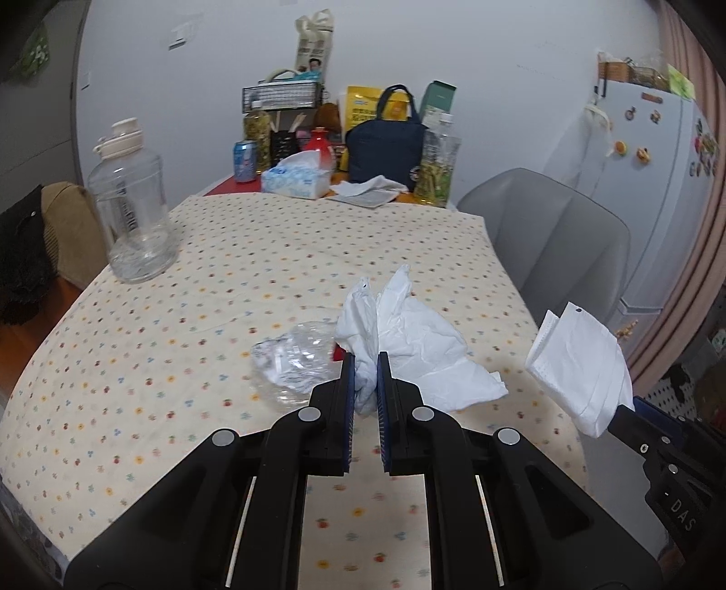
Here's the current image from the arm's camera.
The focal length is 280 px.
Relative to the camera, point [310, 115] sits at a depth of 30.9 in.
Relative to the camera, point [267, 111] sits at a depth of 29.3 in.
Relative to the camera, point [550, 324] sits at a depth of 5.7 in.
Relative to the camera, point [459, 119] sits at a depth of 33.9 in.
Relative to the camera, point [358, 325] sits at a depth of 5.1 in.
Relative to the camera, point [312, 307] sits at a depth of 12.4 in.
